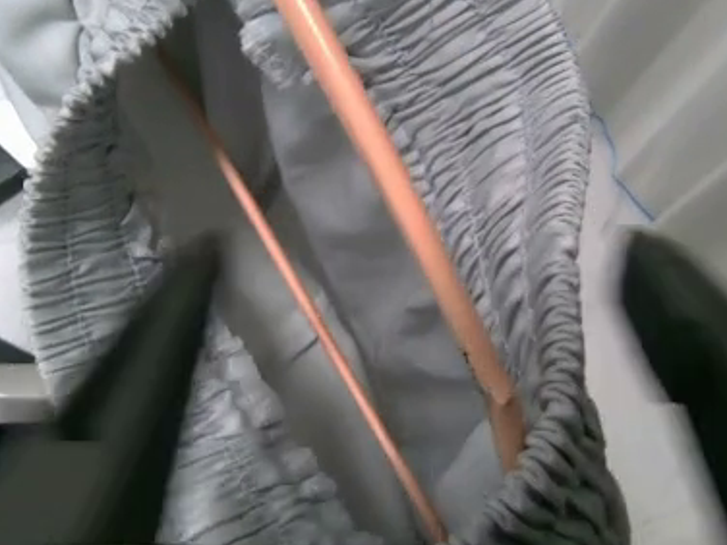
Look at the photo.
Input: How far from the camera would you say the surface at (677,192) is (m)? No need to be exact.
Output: About 1.29 meters.
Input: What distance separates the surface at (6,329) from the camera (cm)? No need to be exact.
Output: Maybe 105 centimeters.
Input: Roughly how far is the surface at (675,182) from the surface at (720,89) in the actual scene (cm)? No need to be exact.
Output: Roughly 22 centimeters in a straight line.
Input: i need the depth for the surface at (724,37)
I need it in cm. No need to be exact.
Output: 110 centimeters, roughly.
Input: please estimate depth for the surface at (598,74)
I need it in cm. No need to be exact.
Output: Looks like 136 centimeters.
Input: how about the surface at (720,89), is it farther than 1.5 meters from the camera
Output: Nope.
